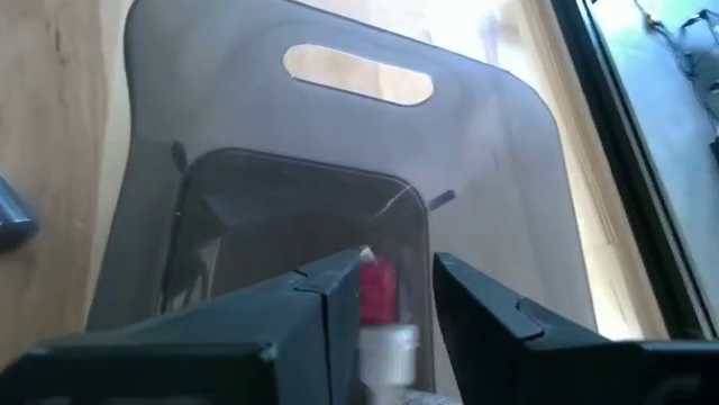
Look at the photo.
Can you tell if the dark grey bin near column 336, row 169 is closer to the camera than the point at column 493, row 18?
yes

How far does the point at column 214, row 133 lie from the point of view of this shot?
16.6cm

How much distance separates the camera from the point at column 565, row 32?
30.8cm

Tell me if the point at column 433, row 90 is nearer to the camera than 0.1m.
no

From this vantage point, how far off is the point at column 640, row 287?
24.0cm

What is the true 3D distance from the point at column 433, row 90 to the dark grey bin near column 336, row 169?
8.9cm

